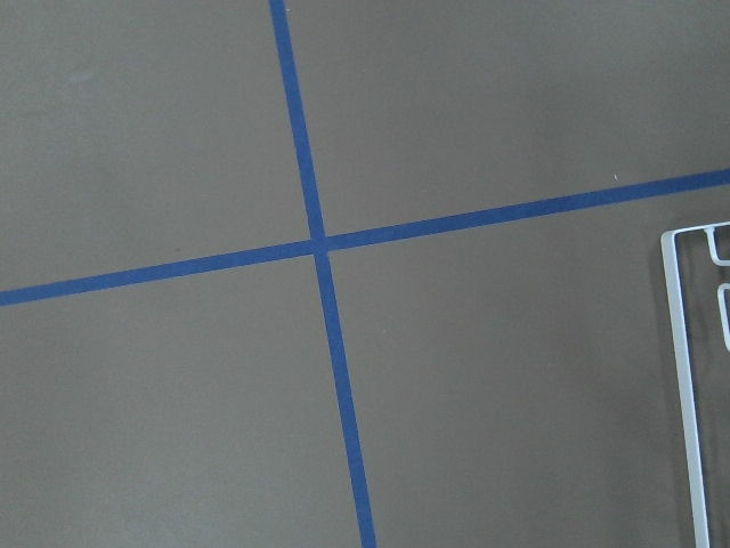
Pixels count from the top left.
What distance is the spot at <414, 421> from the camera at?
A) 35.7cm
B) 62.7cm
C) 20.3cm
A)
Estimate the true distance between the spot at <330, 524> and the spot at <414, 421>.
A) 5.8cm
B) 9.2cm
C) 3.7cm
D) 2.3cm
B)
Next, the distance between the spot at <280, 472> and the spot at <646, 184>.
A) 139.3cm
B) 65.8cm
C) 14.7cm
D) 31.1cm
D)
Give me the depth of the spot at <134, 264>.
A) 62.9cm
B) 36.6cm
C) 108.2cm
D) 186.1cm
B)
